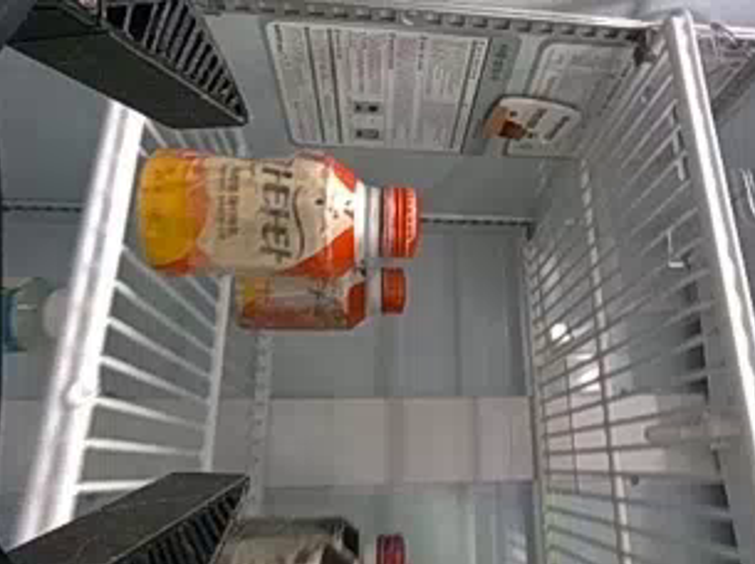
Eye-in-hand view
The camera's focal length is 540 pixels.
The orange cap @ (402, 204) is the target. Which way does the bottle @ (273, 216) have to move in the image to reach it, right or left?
right
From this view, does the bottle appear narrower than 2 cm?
Nope.
